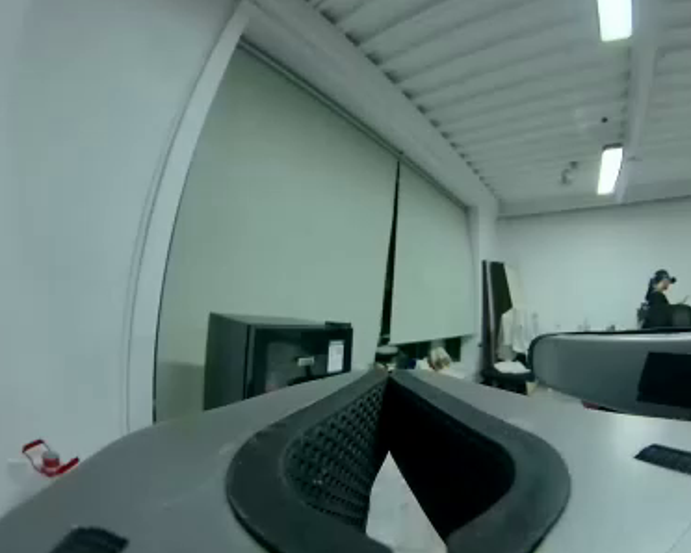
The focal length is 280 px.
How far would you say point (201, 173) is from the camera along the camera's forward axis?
1331 millimetres

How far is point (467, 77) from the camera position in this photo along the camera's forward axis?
1.780 m

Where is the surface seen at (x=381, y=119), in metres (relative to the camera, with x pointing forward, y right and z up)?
(2.143, 0.291, 1.340)

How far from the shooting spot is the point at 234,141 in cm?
144.7

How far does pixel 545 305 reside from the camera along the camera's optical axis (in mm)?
3583

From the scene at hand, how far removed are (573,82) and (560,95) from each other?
0.186m

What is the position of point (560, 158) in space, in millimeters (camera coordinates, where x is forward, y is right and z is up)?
(2595, 2572, 1360)

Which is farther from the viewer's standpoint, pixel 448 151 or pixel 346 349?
pixel 448 151

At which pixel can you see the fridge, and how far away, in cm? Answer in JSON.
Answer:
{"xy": [273, 360], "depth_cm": 82.7}

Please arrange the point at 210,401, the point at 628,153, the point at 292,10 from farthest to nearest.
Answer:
the point at 628,153
the point at 292,10
the point at 210,401

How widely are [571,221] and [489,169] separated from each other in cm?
175.2

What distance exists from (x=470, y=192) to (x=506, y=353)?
212.1 centimetres

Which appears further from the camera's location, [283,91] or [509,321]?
[509,321]

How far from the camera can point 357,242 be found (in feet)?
7.092

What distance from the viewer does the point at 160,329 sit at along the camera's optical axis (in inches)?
47.51

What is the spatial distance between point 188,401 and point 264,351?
2.695ft

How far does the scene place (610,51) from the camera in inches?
42.02

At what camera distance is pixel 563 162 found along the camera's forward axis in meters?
2.641
